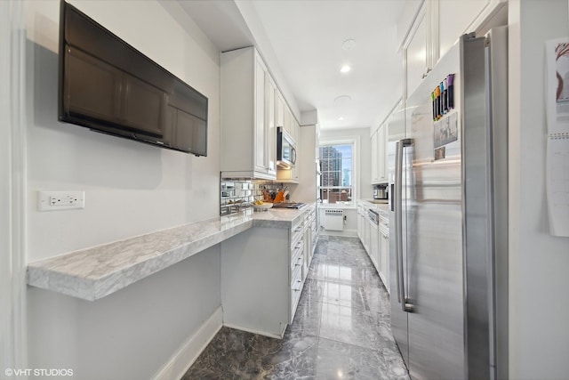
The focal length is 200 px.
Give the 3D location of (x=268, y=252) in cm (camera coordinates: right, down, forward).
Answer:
(-14, 54, 171)

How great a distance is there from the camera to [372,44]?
2.13m

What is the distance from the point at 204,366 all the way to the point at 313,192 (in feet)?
9.90

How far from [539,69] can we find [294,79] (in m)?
2.59

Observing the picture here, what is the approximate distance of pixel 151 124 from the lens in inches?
41.6

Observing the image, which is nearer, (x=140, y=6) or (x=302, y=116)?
(x=140, y=6)

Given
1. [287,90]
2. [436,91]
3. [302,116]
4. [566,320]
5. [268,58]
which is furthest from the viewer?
[302,116]

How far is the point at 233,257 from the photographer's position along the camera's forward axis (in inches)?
71.4

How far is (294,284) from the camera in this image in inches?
73.0

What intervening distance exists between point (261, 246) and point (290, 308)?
0.56 m

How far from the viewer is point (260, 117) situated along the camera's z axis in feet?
6.60

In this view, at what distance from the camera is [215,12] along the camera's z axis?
4.82ft

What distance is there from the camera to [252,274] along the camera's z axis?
1761mm

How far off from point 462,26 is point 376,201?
9.75ft

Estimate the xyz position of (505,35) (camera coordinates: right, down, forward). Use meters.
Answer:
(0.80, -0.56, 0.72)

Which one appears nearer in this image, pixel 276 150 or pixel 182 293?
pixel 182 293

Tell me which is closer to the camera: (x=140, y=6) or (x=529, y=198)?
(x=529, y=198)

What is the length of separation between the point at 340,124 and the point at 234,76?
3.41 metres

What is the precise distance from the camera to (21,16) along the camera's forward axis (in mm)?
697

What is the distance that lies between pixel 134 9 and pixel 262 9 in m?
1.08

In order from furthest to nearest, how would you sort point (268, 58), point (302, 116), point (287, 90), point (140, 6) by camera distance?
1. point (302, 116)
2. point (287, 90)
3. point (268, 58)
4. point (140, 6)

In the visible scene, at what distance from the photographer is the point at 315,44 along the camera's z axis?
2152 mm

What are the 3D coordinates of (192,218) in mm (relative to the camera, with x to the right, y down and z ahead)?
(-720, 223, 1558)
